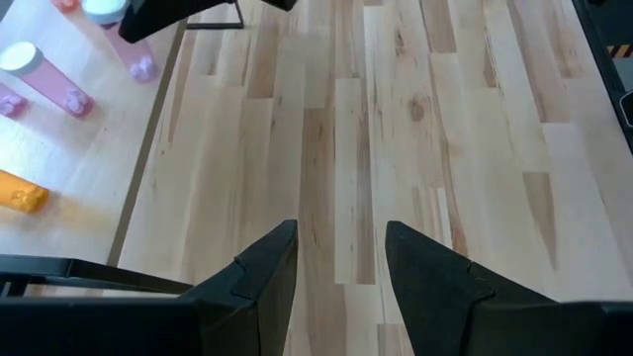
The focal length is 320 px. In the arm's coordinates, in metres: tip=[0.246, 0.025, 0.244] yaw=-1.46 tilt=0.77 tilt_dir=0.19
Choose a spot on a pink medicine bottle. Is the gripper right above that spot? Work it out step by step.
Pink medicine bottle: pixel (25, 63)
Where the gripper would land: (347, 295)
Offset right in the image ≈ -0.283 m
Offset up in the image ≈ 0.186 m
Image right, in the arm's axes = (cos(yaw), sin(yaw)) = (cos(-1.46), sin(-1.46)) = (0.111, -0.994)
Image up, in the arm's axes = (-sin(yaw), cos(yaw)) = (0.994, 0.111)
Move = offset right · image right + offset up · image up = -0.283 · (0.111, -0.994) + 0.186 · (0.994, 0.111) = (0.153, 0.302) m
Target = tip + move = (0.246, 0.025) + (0.153, 0.302) = (0.399, 0.327) m
Length of the move = √(0.153² + 0.302²) = 0.339 m
Lined up (within 0.02 m)? 0.339 ≥ 0.02, so no
